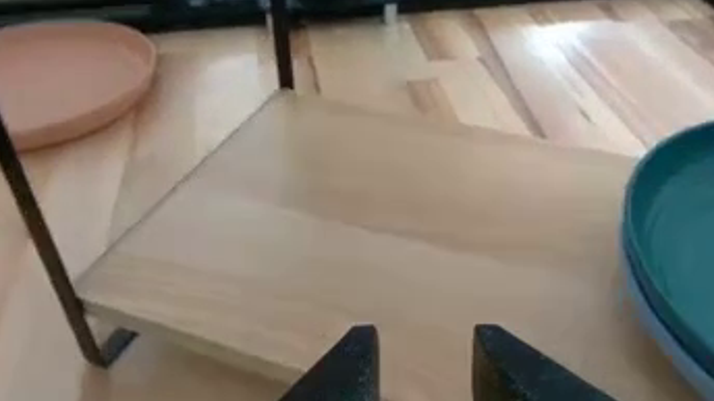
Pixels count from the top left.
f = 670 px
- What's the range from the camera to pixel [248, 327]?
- Approx. 273 mm
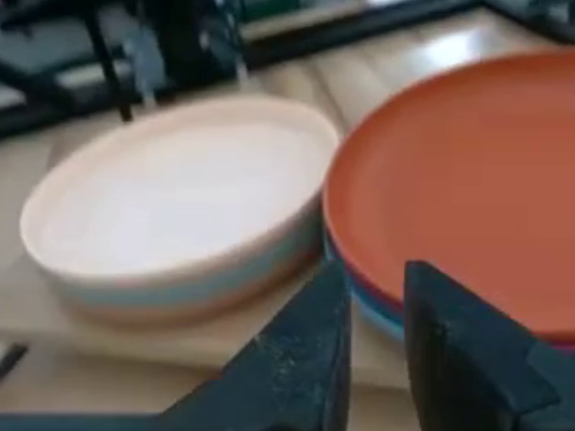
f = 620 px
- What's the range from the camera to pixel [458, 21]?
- Approx. 704 mm
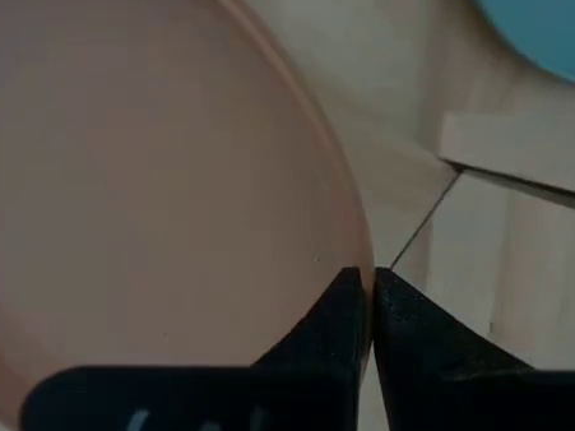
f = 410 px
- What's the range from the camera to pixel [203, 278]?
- Approx. 139 mm
